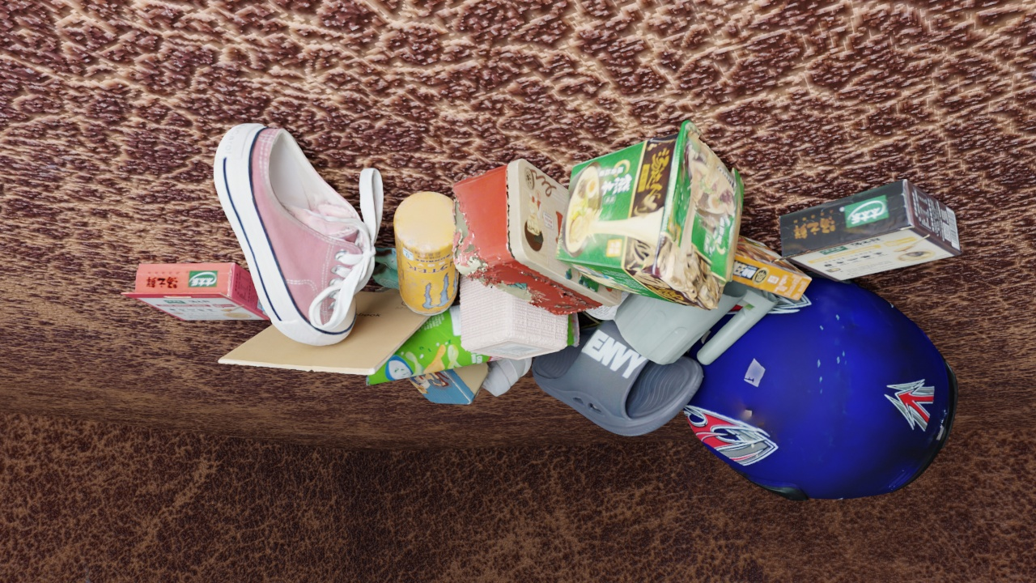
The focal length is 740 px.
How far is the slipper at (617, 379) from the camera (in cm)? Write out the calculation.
Opposite edges: (537, 356), (671, 419)
True span parallel to the image plane ~ 16.8 cm
Span in the image = sqrt((671 - 537)**2 + (419 - 356)**2) = 148 px
Depth = focal length * true span / span in the image = 740 * 16.8 / 148 = 84.0 cm
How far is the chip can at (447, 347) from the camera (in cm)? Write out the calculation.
Opposite edges: (366, 376), (578, 334)
True span parallel to the image plane ~ 23.5 cm
Span in the image = sqrt((578 - 366)**2 + (376 - 334)**2) = 216 px
Depth = focal length * true span / span in the image = 740 * 23.5 / 216 = 80.5 cm
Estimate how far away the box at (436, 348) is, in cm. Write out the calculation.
Opposite edges: (371, 385), (455, 305)
True span parallel to the image plane ~ 14.1 cm
Span in the image = sqrt((455 - 371)**2 + (385 - 305)**2) = 116 px
Depth = focal length * true span / span in the image = 740 * 14.1 / 116 = 89.9 cm
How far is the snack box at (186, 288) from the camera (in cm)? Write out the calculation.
Opposite edges: (122, 293), (256, 293)
True span parallel to the image plane ~ 15.2 cm
Span in the image = 256 - 122 = 134 px
Depth = focal length * true span / span in the image = 740 * 15.2 / 134 = 83.9 cm
